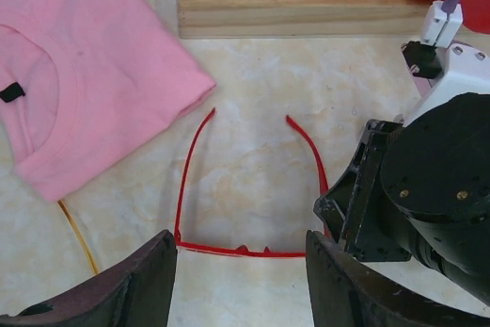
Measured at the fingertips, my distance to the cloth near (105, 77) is 26.9 centimeters.
